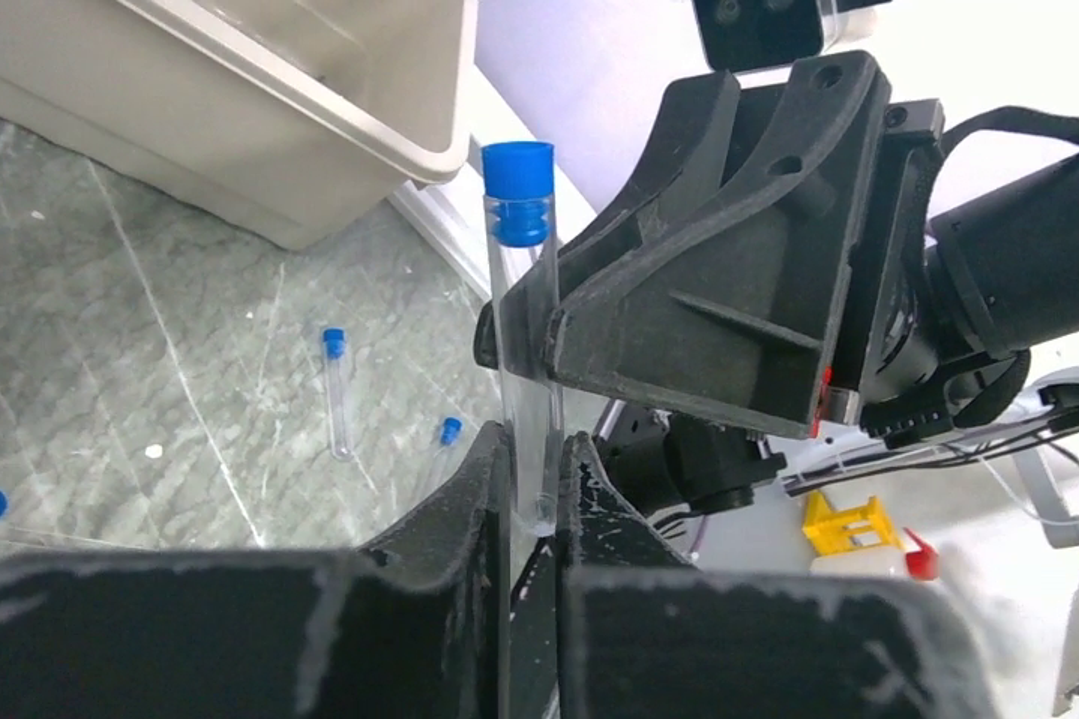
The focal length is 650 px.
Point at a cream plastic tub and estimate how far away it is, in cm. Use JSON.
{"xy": [270, 105], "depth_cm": 29.3}
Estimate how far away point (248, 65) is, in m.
0.270
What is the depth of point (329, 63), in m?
0.475
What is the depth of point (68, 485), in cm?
28.9
